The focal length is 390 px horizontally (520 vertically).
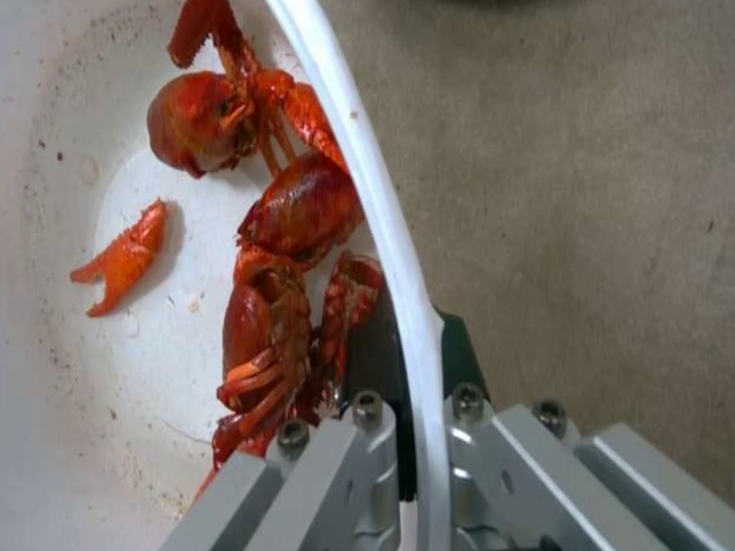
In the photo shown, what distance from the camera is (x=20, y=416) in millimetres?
177

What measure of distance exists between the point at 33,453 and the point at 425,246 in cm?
64.2

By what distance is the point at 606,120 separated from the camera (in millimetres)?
623

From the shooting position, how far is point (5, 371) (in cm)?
17.5

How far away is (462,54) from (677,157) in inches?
14.53

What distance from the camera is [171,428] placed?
187 mm

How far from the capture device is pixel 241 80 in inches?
5.87

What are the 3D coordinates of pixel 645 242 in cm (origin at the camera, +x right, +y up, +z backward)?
(44.5, 4.0, -60.8)

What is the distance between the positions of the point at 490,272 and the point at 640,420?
298 mm

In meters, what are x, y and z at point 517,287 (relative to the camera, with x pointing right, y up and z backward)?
(0.269, -0.016, -0.689)

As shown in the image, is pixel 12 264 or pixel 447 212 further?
pixel 447 212

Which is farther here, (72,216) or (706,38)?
(706,38)

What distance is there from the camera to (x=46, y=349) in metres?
0.184

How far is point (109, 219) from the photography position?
17.8 centimetres

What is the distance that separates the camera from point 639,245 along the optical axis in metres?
0.611

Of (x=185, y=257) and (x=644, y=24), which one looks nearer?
(x=185, y=257)

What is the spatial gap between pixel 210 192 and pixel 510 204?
2.031 feet

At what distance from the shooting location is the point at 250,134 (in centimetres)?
15.5

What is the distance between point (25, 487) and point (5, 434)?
21 millimetres

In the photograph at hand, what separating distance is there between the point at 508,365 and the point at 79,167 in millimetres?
679

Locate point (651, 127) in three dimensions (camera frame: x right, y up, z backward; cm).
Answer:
(44.9, 17.6, -60.1)
